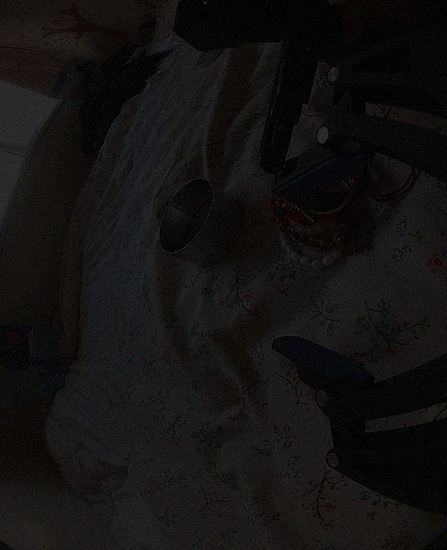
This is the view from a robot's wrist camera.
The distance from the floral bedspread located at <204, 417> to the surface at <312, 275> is 206 mm.
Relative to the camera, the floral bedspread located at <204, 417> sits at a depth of 243 mm.
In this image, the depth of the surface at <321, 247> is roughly 167 mm.
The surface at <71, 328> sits 716 mm from the camera.
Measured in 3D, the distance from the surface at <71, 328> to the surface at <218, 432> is 755 mm.
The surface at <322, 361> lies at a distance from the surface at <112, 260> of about 594 mm.
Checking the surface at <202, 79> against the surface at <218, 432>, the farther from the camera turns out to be the surface at <202, 79>.
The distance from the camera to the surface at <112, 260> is 568 mm.
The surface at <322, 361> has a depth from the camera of 84 mm.
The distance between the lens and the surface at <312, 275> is 181 mm.
